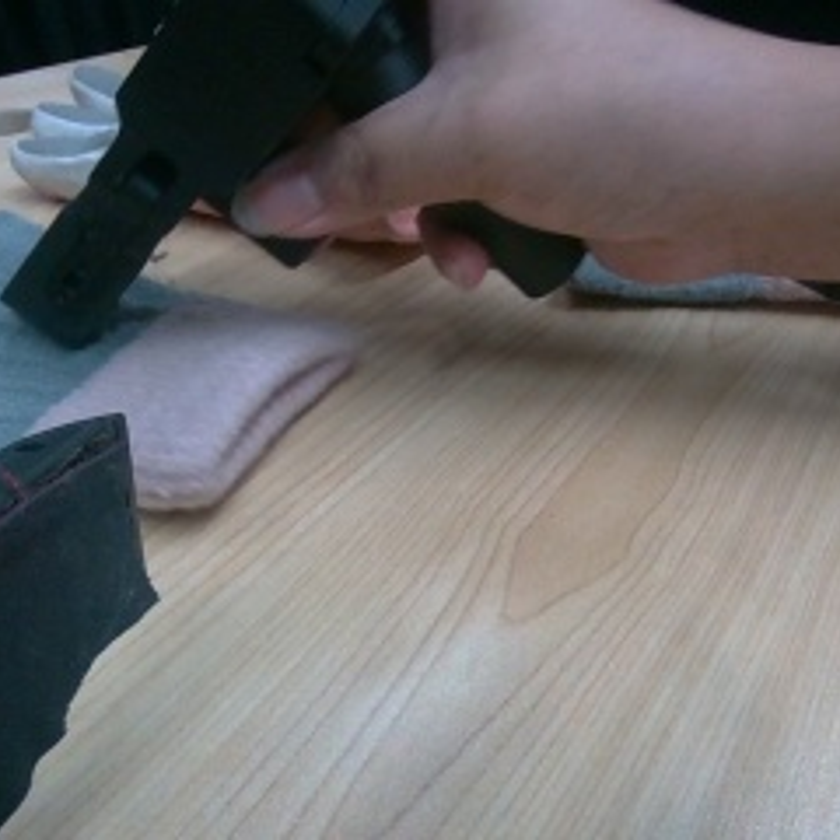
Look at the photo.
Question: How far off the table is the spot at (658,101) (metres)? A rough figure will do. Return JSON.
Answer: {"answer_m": 0.08}

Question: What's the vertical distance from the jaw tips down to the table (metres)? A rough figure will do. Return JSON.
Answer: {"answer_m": 0.05}

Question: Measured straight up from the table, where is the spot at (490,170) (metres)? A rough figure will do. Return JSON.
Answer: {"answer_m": 0.07}

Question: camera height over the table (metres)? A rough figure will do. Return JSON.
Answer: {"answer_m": 0.13}

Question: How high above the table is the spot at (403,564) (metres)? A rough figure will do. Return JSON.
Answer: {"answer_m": 0.00}

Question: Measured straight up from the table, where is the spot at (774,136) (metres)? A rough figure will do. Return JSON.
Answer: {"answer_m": 0.08}

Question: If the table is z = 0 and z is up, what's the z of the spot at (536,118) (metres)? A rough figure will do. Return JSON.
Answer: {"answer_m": 0.08}

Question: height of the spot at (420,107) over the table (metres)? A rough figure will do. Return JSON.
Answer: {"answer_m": 0.08}

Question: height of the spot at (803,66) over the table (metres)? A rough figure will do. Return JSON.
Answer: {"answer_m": 0.09}

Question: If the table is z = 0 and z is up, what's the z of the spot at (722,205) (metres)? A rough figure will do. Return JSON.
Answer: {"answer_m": 0.06}

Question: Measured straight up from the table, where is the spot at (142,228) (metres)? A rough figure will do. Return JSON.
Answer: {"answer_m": 0.05}

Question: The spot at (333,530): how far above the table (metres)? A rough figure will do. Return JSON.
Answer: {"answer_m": 0.00}

